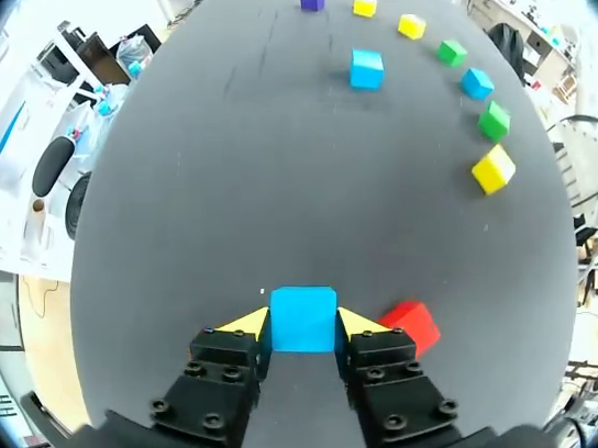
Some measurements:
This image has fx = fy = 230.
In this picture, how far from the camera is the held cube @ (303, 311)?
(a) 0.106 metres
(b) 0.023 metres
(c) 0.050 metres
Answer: (a)
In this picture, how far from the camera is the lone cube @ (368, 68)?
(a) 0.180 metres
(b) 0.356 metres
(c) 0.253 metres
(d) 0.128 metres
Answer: (a)
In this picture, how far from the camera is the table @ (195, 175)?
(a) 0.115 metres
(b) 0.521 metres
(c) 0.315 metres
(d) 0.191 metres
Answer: (d)
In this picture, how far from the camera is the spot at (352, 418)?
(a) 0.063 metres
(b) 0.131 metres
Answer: (b)
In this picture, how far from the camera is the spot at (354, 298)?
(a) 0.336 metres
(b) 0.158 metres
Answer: (b)
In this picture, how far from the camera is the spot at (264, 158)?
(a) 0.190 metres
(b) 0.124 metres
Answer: (a)
